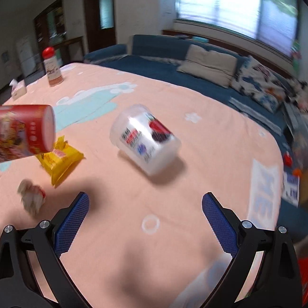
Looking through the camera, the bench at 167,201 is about 9 inches away.
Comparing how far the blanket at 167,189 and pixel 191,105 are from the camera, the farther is pixel 191,105.
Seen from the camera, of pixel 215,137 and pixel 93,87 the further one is pixel 93,87.
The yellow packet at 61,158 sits 9 inches from the camera.
